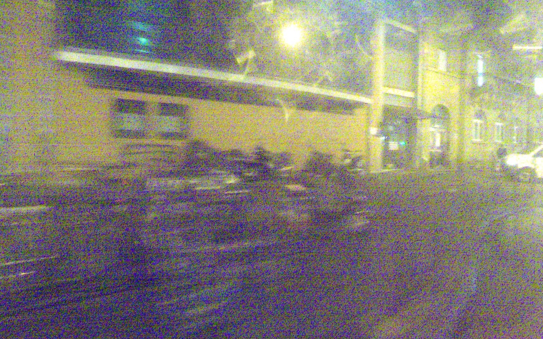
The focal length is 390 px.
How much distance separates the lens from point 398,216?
7.86 meters

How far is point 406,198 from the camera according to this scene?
10.3m

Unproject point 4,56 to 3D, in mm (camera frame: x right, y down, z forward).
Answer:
(-6133, -2495, 8936)

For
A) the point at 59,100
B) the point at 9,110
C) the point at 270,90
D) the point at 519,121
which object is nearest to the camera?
the point at 9,110

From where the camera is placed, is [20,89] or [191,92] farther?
[191,92]

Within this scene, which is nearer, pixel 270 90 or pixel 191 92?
pixel 191 92

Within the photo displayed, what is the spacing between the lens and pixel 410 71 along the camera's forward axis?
19.9 m

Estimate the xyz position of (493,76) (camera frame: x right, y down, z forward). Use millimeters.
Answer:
(14102, -5696, 24270)

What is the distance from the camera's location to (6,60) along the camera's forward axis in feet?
29.8

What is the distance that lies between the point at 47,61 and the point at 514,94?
25.3 meters

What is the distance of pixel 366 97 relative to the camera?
54.1ft

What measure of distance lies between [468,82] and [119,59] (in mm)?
19751

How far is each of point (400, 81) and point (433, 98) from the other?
259 cm

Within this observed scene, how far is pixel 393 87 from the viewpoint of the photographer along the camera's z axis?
62.0 ft

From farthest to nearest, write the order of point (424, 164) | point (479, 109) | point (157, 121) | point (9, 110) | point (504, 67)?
point (504, 67) > point (479, 109) > point (424, 164) > point (157, 121) > point (9, 110)

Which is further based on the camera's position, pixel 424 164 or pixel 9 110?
pixel 424 164

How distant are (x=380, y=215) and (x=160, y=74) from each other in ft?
24.3

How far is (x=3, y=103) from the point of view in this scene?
900 centimetres

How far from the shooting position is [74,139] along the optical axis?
10.1m

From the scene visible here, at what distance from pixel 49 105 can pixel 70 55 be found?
4.32 ft

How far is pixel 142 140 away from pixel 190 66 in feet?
7.99

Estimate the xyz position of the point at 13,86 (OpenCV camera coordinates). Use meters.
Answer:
(-6.06, -1.88, 9.18)

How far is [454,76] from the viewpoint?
2200cm
